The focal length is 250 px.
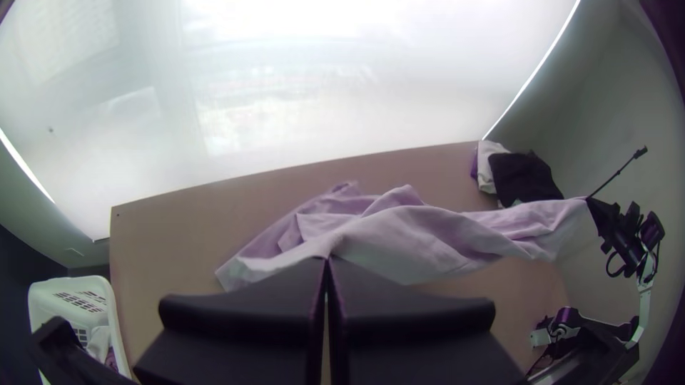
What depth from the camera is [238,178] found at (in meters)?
0.504

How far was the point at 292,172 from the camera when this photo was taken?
537 millimetres

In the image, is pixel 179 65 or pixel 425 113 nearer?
pixel 179 65

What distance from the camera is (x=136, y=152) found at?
50.3cm

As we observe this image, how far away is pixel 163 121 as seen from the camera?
48.2cm

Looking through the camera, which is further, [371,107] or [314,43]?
[371,107]

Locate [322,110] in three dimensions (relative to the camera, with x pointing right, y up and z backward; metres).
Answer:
(-0.009, 0.246, -0.670)

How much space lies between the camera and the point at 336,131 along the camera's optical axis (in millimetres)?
762

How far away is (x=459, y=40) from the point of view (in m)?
0.537

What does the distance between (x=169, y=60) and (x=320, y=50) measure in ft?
1.098

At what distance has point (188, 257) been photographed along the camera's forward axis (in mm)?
400

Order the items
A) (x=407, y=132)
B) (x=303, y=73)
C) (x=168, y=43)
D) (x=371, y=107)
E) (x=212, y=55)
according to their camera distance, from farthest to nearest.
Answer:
(x=407, y=132) > (x=371, y=107) > (x=303, y=73) > (x=212, y=55) > (x=168, y=43)

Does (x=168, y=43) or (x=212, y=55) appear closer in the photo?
(x=168, y=43)

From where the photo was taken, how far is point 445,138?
0.996m

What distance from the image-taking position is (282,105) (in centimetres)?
61.0

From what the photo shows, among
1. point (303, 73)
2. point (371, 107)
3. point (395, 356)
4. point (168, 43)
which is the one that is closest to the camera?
point (395, 356)

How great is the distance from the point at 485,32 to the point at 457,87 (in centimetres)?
24.9

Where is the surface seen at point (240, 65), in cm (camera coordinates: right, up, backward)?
(-18.5, 28.8, -45.8)

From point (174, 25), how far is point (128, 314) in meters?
0.546

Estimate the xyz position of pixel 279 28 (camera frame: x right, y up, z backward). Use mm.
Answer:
(-94, 346, -410)

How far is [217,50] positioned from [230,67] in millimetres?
57

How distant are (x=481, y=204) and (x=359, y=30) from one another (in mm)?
565

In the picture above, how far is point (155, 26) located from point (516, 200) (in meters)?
0.976
